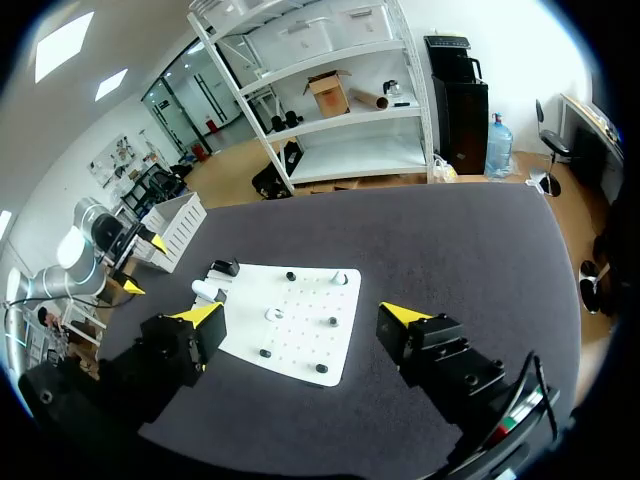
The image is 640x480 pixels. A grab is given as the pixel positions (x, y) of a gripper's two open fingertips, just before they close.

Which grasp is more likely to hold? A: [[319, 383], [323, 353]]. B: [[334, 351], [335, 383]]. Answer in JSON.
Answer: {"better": "A", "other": "slips"}

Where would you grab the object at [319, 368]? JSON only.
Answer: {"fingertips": [[322, 381], [323, 355]]}

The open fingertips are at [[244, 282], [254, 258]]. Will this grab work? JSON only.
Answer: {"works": false, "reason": "misses"}

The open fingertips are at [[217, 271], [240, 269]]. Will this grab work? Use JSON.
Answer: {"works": false, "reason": "too_narrow"}

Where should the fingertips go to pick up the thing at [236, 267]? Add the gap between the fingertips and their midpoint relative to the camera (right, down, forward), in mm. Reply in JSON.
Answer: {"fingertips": [[222, 285], [235, 256]], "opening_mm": 63, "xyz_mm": [-146, 69, 370]}

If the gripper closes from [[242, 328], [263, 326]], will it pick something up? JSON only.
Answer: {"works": false, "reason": "misses"}

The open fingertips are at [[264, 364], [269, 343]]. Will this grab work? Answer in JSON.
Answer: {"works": true}

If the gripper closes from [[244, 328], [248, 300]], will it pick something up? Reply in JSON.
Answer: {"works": false, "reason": "misses"}

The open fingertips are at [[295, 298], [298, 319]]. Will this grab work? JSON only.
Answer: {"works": false, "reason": "misses"}

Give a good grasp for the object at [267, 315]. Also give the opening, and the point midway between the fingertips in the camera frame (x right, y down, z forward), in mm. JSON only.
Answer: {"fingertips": [[273, 298], [275, 331]], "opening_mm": 52, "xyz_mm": [-47, 116, 283]}

